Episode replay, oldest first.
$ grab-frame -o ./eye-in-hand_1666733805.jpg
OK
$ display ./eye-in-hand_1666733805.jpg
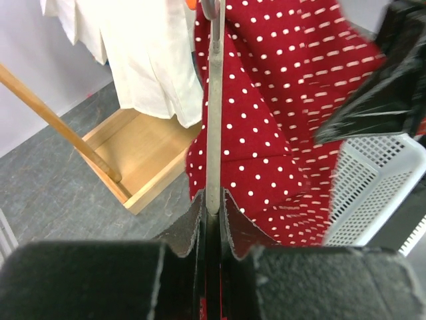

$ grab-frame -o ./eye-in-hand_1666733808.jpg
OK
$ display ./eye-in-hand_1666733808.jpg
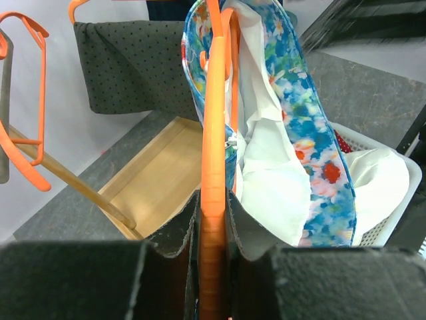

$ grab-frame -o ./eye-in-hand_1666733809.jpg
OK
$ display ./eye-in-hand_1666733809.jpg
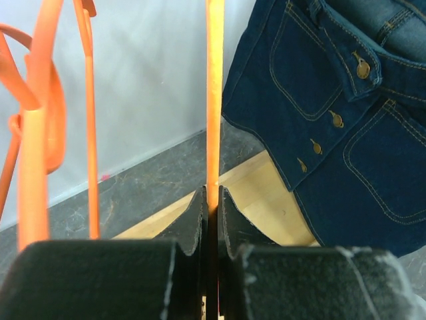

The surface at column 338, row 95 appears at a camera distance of 14 inches.
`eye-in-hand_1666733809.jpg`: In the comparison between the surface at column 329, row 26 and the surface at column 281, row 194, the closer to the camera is the surface at column 329, row 26.
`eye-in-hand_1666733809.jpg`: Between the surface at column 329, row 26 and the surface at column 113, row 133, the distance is 17 inches.
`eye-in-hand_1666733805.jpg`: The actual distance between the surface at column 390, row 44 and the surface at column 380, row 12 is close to 29 inches.
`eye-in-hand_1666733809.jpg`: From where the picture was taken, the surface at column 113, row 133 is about 22 inches away.
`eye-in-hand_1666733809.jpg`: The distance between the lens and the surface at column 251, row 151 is 26 inches.
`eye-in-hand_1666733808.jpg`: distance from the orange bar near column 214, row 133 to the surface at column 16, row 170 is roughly 31 inches
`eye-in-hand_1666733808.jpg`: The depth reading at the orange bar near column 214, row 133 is 5 inches.
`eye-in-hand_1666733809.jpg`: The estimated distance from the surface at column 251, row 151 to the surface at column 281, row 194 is 5 inches.
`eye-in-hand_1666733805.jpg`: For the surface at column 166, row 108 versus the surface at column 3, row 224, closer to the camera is the surface at column 166, row 108.
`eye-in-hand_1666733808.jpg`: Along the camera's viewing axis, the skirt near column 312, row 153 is 10 inches out.
